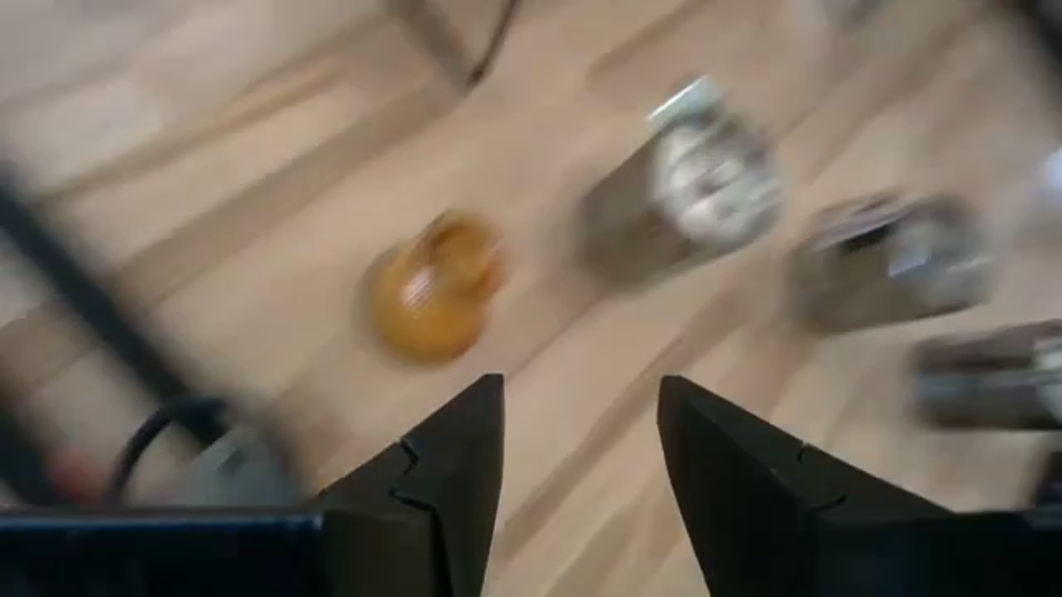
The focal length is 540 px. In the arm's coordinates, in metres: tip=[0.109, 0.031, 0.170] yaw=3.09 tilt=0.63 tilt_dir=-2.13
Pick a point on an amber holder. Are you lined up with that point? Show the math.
Amber holder: at (435, 286)
Going straight down, the gripper lands at: (453, 403)
Offset right in the picture ≈ -0.014 m
Offset up in the picture ≈ 0.048 m
Picture right, in the arm's axes = (cos(yaw), sin(yaw)) = (cos(3.09), sin(3.09)) = (-0.999, 0.052)
Picture up, in the arm's axes = (-sin(yaw), cos(yaw)) = (-0.052, -0.999)
Move = offset right · picture right + offset up · picture up = -0.014 · (-0.999, 0.052) + 0.048 · (-0.052, -0.999) = (0.011, -0.049) m
Goal = tip + move = (0.109, 0.031) + (0.011, -0.049) = (0.120, -0.018) m
Distance to move = √(0.011² + (-0.049)²) = 0.050 m
Lined up (within 0.02 m)? 0.050 ≥ 0.02, so no
